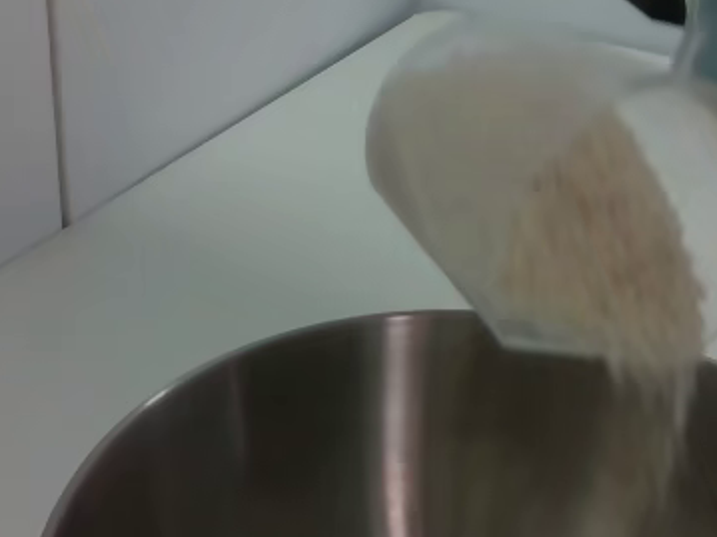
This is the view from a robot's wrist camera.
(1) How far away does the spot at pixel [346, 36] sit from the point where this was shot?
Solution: 79.5 cm
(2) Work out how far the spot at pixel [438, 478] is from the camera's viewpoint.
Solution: 38.9 cm
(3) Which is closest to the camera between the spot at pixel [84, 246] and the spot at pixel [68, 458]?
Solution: The spot at pixel [68, 458]
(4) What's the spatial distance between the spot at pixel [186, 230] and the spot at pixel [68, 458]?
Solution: 17.3 cm
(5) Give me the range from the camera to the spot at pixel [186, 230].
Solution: 58.3 cm
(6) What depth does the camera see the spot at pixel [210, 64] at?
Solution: 65.3 cm
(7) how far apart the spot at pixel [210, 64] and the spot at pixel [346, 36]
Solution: 16.4 cm
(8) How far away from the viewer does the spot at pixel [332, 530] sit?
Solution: 37.4 cm
